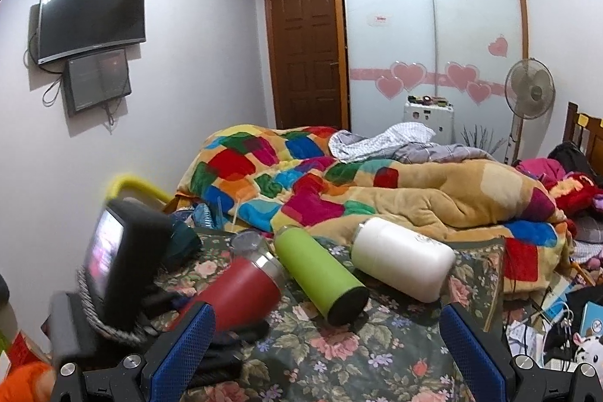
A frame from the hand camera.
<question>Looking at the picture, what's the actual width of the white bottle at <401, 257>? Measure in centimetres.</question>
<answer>7.9</answer>
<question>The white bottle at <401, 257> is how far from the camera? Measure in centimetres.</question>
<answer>33.3</answer>
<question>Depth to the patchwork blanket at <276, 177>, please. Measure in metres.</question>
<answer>0.959</answer>
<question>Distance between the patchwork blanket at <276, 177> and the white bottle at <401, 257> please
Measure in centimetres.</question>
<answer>72.0</answer>
